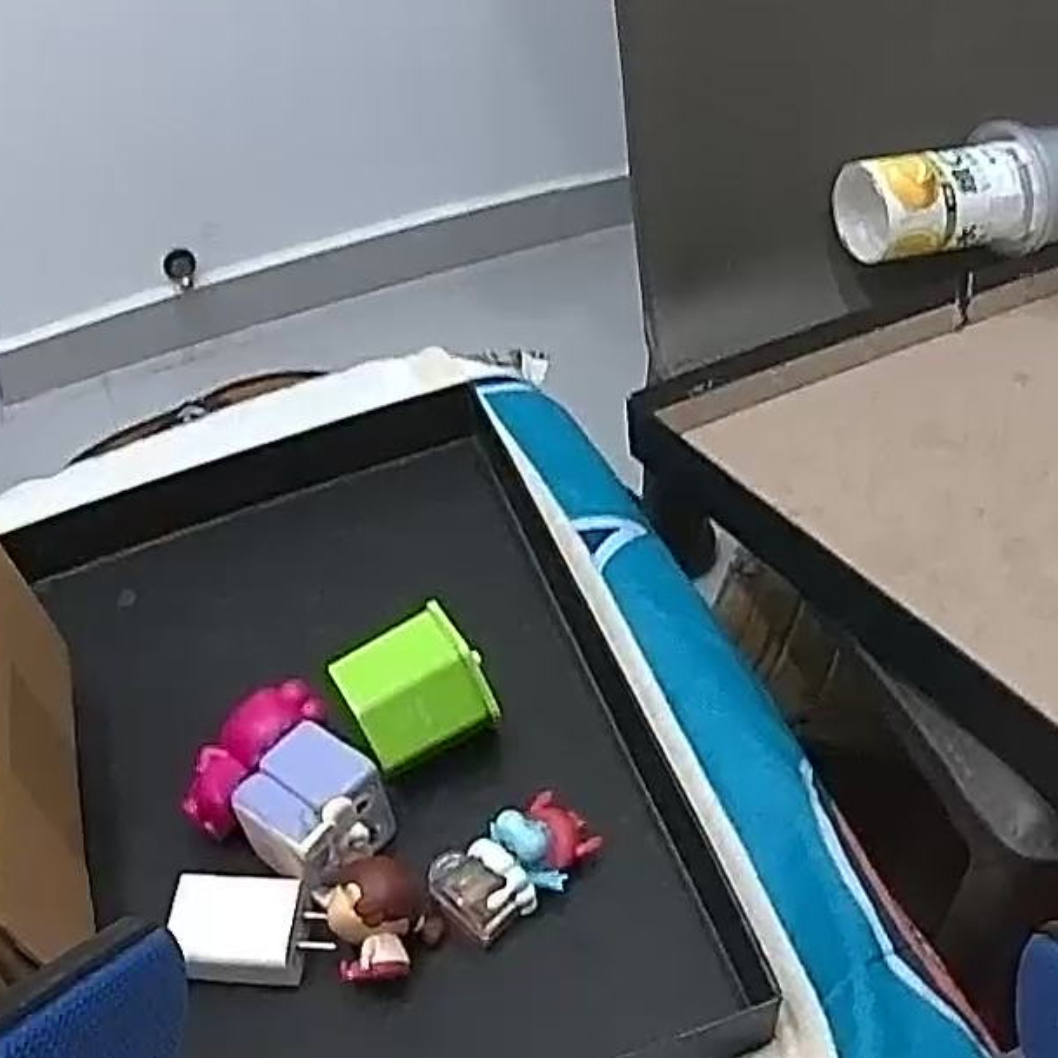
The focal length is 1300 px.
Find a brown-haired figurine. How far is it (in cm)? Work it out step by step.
Pixel: (381, 902)
Endpoints: (355, 865), (403, 977)
Apparent span = √((403 − 355)² + (977 − 865)²) = 122 px
Real span ≈ 4.2 cm
Distance from the camera = focal length × real span ÷ apparent span = 1300 × 4.2 ÷ 122 = 44.8 cm
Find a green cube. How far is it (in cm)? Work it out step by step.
Pixel: (420, 689)
Endpoints: (356, 722), (475, 654)
Apparent span = √((475 − 356)² + (722 − 654)²) = 137 px
Real span ≈ 5.1 cm
Distance from the camera = focal length × real span ÷ apparent span = 1300 × 5.1 ÷ 137 = 48.4 cm
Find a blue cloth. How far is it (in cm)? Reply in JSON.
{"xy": [903, 1044], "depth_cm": 40.1}
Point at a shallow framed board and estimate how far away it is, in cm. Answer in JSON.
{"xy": [197, 589], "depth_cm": 58.9}
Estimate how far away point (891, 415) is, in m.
0.69
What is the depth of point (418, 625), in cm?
49.4
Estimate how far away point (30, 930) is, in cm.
37.4
